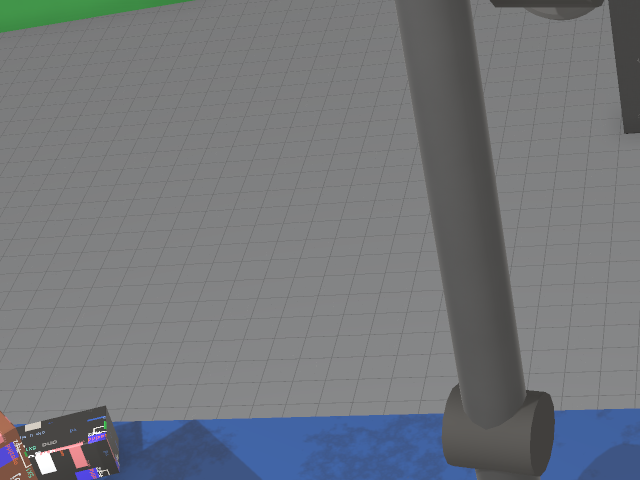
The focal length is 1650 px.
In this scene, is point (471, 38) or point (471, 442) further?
point (471, 442)

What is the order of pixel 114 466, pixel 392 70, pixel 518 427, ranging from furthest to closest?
1. pixel 392 70
2. pixel 114 466
3. pixel 518 427

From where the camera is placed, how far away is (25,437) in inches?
54.82

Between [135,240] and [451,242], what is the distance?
2.11 m

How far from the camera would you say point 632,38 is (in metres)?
2.94

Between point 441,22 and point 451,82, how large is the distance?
40 millimetres

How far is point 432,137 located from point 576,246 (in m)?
1.84

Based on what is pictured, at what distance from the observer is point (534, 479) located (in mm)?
1173

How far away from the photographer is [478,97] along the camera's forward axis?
101.3 centimetres

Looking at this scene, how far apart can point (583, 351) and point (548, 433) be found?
1460 mm

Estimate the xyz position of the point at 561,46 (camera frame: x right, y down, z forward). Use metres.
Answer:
(0.494, -0.396, 3.371)

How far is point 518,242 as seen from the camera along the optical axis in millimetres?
2865

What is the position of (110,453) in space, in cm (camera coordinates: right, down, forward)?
(-17.5, 17.9, 137.9)

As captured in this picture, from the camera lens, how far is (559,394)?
2.53 m

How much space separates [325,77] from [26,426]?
84.35 inches

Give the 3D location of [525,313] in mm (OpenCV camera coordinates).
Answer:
(337, 121, 2705)

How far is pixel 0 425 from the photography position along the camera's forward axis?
104.1 centimetres

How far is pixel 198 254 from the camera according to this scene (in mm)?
3039

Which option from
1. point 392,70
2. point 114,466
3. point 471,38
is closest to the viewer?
point 471,38

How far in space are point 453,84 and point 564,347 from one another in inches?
65.69

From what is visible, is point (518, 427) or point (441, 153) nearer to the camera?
point (441, 153)

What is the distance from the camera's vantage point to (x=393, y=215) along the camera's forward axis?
3010 mm
